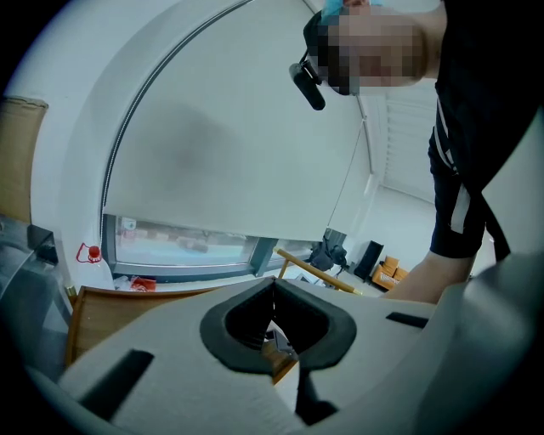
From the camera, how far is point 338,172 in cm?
123.3

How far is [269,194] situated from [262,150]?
22.8cm

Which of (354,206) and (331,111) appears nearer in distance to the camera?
(331,111)

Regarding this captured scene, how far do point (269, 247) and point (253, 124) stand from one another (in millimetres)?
769

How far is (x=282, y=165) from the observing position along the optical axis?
0.673 metres

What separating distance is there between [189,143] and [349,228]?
9.624 ft

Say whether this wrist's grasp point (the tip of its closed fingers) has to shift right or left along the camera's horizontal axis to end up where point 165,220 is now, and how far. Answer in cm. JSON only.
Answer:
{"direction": "left", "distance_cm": 38.5}

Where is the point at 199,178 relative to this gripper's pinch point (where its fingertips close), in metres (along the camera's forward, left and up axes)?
(0.309, 0.272, 0.184)

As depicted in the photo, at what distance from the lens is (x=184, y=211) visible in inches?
16.40

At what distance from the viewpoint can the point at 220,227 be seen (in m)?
0.535

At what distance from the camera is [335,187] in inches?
50.08

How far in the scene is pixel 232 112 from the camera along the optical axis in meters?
0.408

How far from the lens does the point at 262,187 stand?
24.63 inches

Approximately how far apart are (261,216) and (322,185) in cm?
67.4

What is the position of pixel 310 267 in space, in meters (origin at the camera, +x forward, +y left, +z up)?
(0.474, -0.150, -0.206)

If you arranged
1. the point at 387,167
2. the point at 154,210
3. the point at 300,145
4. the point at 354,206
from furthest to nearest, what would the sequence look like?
the point at 387,167, the point at 354,206, the point at 300,145, the point at 154,210

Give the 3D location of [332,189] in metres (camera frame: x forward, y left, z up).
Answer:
(1.234, -0.618, 0.267)

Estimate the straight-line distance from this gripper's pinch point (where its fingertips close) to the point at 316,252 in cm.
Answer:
157.5

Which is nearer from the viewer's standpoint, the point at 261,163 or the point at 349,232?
the point at 261,163

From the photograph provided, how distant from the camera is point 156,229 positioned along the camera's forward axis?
537 mm

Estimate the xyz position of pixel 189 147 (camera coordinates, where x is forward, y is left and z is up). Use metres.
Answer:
(0.362, 0.279, 0.229)

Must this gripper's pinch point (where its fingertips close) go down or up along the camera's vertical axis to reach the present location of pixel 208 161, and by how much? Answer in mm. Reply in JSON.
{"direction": "up", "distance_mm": 248}

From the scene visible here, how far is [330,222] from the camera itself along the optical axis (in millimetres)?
1463

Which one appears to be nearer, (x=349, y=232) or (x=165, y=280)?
(x=165, y=280)

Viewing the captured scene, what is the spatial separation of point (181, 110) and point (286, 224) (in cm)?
80.2

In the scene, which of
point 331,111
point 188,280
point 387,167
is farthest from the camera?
point 387,167

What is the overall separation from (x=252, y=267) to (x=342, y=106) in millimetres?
1719
